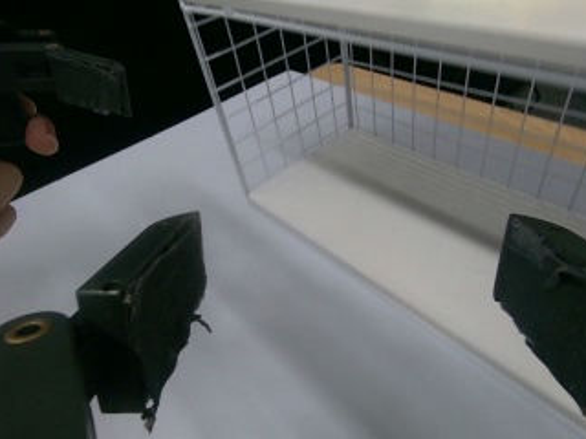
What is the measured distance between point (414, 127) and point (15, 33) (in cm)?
38.7

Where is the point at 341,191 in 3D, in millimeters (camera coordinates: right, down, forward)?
(46, -27, 377)

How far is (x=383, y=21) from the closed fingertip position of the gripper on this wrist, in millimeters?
108

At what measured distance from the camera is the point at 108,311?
0.064 meters

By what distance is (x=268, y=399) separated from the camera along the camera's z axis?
0.845ft

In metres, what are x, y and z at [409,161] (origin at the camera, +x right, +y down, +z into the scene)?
(0.116, -0.058, 0.393)

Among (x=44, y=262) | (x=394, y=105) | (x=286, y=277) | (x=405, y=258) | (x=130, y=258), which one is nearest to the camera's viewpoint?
(x=130, y=258)

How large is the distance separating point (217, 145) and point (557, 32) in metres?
0.430

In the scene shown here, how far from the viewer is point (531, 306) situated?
8.2 cm

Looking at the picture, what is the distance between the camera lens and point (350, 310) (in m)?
0.296

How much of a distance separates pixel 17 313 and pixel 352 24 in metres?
0.360

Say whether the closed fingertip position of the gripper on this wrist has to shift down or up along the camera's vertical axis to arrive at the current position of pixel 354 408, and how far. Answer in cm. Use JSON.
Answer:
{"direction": "down", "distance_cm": 11.1}

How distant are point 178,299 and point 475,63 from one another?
134mm

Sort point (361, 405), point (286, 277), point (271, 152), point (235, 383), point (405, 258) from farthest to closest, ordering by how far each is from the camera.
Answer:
point (271, 152), point (286, 277), point (405, 258), point (235, 383), point (361, 405)

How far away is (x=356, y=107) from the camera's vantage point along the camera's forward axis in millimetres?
512

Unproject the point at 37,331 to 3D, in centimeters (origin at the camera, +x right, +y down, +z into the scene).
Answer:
(-3.9, 1.7, 6.2)

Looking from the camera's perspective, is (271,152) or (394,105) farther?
(394,105)

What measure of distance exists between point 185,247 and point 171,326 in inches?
0.63

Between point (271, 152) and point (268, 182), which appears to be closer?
point (268, 182)

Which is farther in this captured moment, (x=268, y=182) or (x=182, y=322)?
(x=268, y=182)

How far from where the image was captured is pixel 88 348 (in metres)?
0.067

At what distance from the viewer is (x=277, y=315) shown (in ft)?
0.998

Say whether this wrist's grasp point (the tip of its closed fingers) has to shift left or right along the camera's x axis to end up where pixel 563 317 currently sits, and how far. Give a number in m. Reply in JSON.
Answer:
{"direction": "right", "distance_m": 0.038}

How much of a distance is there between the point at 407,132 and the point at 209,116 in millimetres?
283

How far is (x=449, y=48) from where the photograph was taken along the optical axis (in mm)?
151

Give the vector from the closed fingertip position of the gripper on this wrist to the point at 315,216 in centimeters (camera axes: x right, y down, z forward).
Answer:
(0.7, -0.9, 24.6)

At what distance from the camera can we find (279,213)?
1.220 ft
